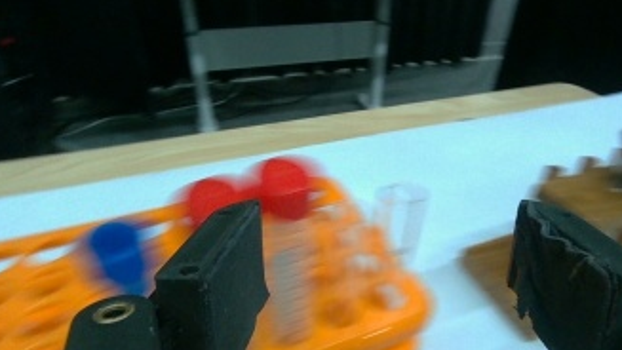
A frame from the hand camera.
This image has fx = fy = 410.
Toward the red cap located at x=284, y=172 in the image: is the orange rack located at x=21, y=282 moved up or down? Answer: up
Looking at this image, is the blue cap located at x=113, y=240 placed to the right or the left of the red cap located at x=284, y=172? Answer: left
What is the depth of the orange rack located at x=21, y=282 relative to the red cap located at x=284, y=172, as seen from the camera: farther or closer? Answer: farther
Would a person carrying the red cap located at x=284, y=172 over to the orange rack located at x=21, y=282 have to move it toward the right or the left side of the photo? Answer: left
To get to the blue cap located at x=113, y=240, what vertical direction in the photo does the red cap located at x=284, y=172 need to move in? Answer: down
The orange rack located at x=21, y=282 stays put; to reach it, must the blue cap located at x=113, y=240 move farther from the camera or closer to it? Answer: farther
